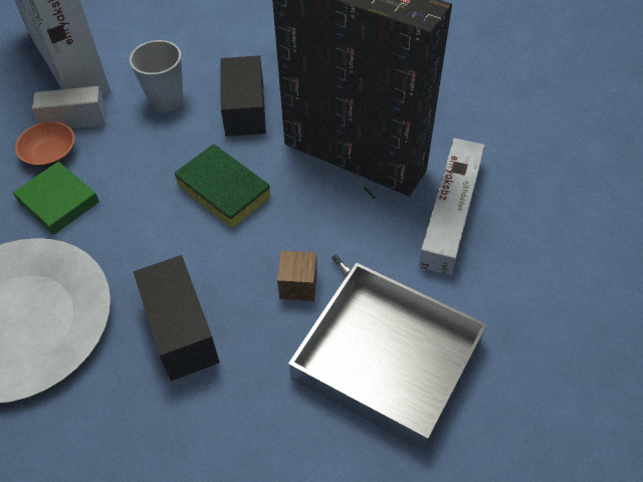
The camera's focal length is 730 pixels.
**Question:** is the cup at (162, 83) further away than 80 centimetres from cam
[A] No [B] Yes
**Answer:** B

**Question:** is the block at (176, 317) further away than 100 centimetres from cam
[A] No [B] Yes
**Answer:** A

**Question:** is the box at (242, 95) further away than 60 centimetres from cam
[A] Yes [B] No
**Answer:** A

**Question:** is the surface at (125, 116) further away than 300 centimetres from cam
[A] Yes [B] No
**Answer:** B

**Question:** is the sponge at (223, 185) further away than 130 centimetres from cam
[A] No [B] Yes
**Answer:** A

